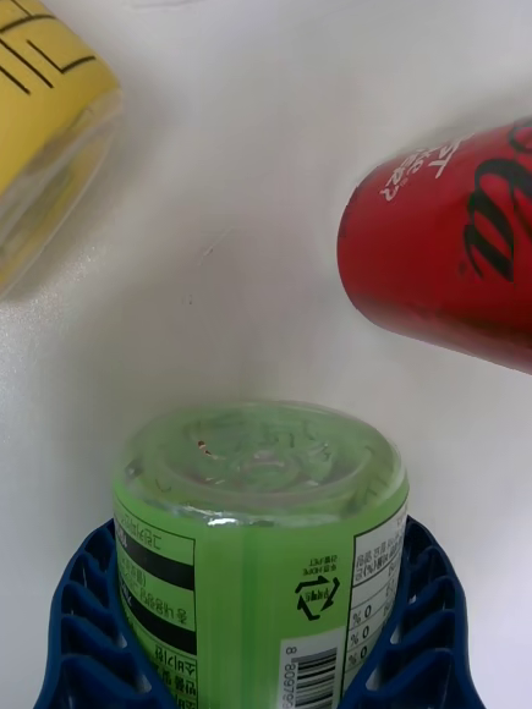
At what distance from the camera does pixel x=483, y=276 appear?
It's roughly 8.4 cm from the lens.
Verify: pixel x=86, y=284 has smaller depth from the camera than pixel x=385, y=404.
yes
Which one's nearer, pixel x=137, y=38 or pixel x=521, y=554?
Looks like pixel x=137, y=38.
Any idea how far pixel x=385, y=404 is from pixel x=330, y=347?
Approximately 2.9 cm.
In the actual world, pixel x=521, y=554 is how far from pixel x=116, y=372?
About 17.7 cm, straight-line.
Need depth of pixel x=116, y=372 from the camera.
13.4 cm or so.
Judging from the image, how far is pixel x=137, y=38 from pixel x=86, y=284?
It comes to 6.2 cm.
